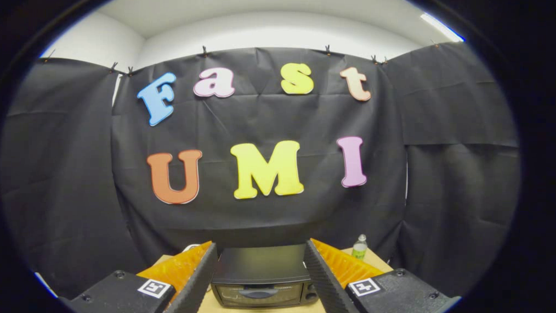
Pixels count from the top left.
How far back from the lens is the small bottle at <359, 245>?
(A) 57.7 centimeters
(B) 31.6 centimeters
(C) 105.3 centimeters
(A)
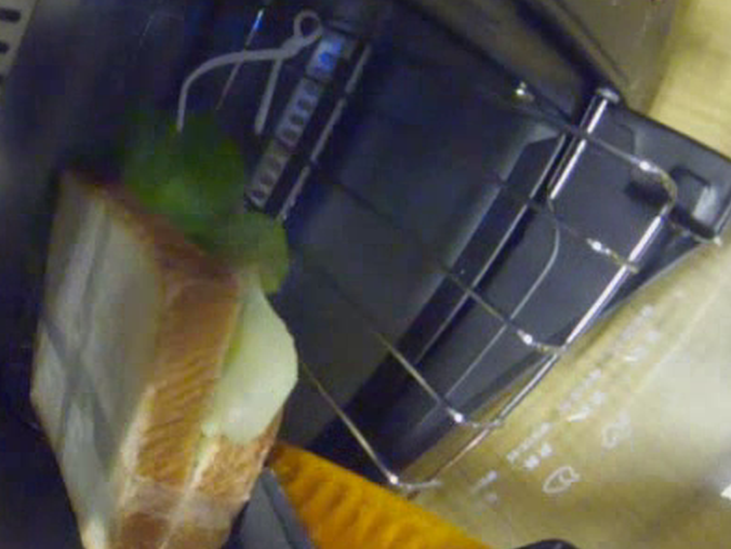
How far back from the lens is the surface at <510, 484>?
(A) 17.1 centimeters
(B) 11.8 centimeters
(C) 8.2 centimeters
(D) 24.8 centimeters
(A)
